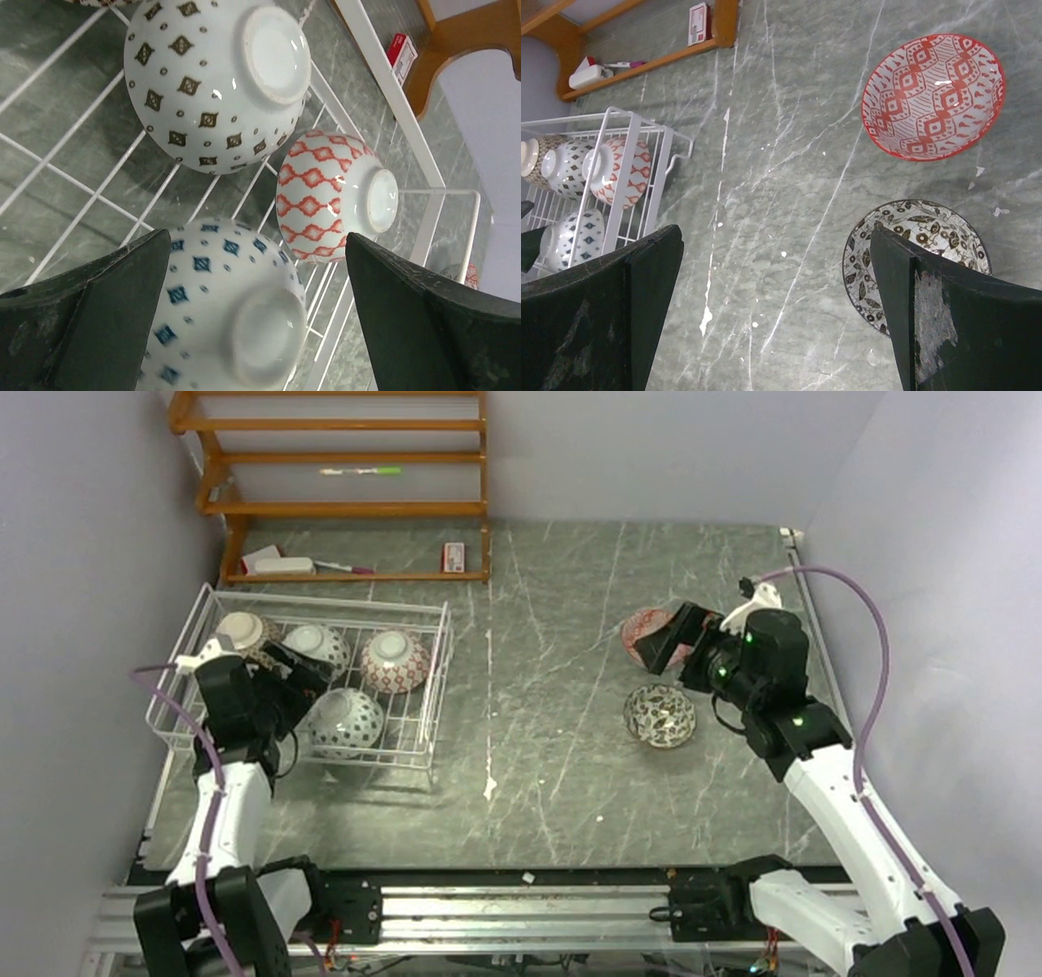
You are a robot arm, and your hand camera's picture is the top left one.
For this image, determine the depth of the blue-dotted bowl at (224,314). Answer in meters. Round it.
0.14 m
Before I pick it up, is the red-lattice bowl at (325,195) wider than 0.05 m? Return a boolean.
True
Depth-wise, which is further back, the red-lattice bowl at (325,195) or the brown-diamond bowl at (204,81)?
The red-lattice bowl
